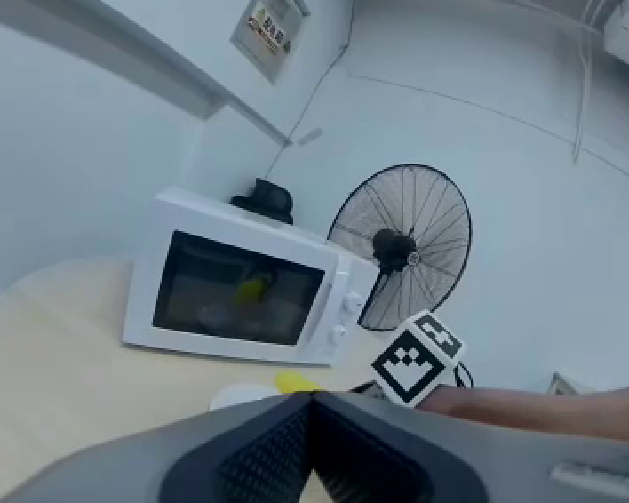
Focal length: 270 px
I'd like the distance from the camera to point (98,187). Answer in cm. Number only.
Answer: 92.3
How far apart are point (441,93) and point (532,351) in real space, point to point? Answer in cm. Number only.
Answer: 176.7
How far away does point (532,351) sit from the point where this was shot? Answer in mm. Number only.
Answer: 1365
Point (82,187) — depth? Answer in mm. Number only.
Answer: 858
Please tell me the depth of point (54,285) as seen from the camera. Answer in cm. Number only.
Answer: 42.3
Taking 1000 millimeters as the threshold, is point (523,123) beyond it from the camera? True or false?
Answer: true
